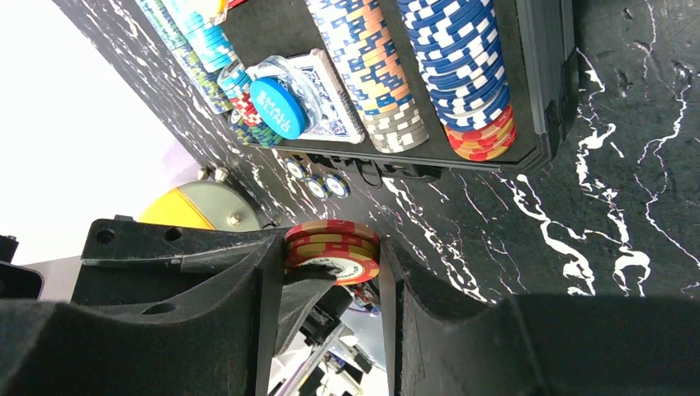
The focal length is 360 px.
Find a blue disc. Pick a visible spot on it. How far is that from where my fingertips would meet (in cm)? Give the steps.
Where the fingertips would meet: pixel (331, 244), depth: about 14.9 cm
Blue disc: pixel (276, 103), depth: about 25.2 cm
Forward = object depth - fingertip depth = 25.2 - 14.9 = 10.3 cm
Right of the fingertips: about -4.5 cm
Down from the fingertips: about -8.7 cm
Straight-line distance = sqrt(forward^2 + right^2 + down^2) = sqrt(10.3^2 + (-4.5)^2 + (-8.7)^2) = 14.2 cm
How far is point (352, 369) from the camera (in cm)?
149.5
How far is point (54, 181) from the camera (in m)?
0.689
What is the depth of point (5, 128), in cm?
64.9
